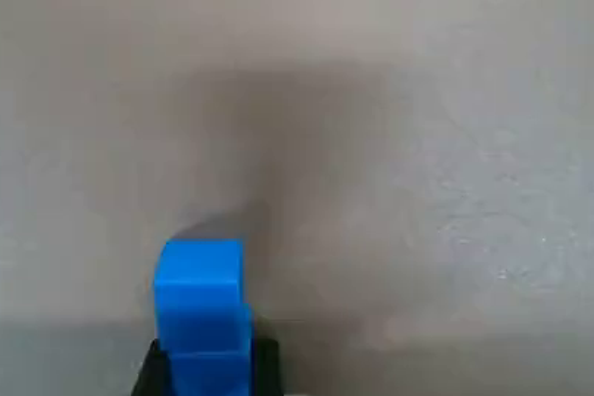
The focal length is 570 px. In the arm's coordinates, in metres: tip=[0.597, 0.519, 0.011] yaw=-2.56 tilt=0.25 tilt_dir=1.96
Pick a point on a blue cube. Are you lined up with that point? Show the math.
Blue cube: pixel (203, 283)
Where the gripper would land: (219, 364)
Gap right in the image ≈ -0.001 m
Gap up in the image ≈ 0.041 m
Image right, in the arm's axes = (cos(yaw), sin(yaw)) = (cos(-2.56), sin(-2.56)) = (-0.836, -0.549)
Image up, in the arm's axes = (-sin(yaw), cos(yaw)) = (0.549, -0.836)
Move = gap right × image right + gap up × image up = -0.001 × (-0.836, -0.549) + 0.041 × (0.549, -0.836) = (0.023, -0.034) m
Goal = tip + move = (0.597, 0.519) + (0.023, -0.034) = (0.620, 0.485) m
Distance to move = √(0.023² + (-0.034)²) = 0.041 m
Lined up (within 0.02 m)? 0.041 ≥ 0.02, so no
